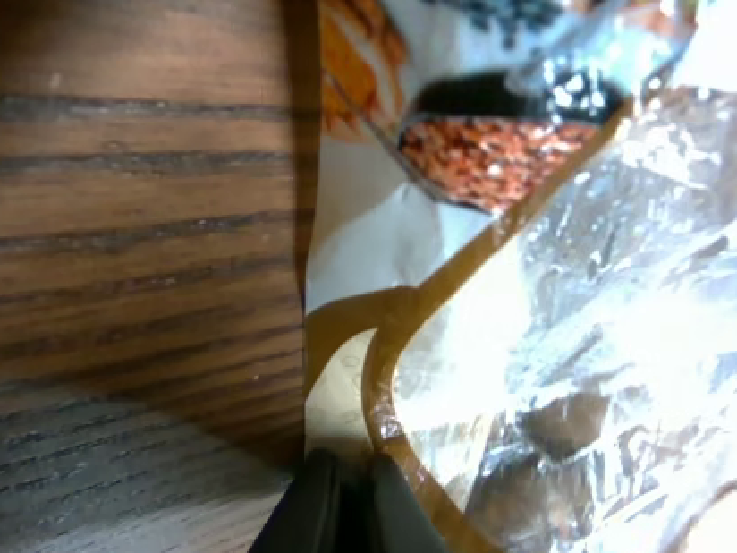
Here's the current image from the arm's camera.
What depth does the camera see the point at (338,104) at? (in mm) 59 millimeters from the camera.
What's the camera depth reading for the point at (42,525)? (in mm) Depth: 68 millimeters.
What is the depth value of the point at (503,260)? (in mm) Maybe 90 millimeters.
Can you estimate how far the point at (476,251) is from the point at (338,104)? (in mm) Best guess: 35 millimeters.
Judging from the image, how far is the point at (503,260) from the point at (254,410)? (in mm) I'd say 43 millimeters.
Please verify whether the lens is less than 100 millimeters from the point at (476,251). Answer yes or no. Yes.
the depth at the point at (254,410)? (in mm) Roughly 79 millimeters from the viewpoint.
What depth would a depth sensor at the camera report for the point at (709,289)? (in mm) The depth is 120 millimeters.
